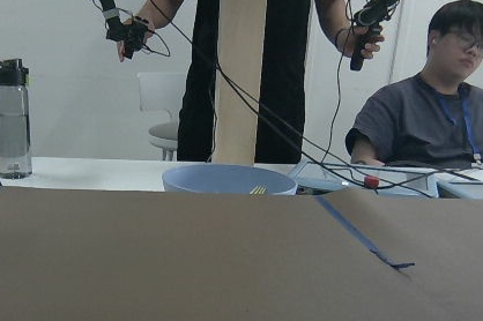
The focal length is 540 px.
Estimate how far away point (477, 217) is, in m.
0.63
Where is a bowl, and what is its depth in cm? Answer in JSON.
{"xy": [202, 177], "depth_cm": 84.7}
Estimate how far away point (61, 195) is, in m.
0.64
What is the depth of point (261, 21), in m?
1.16
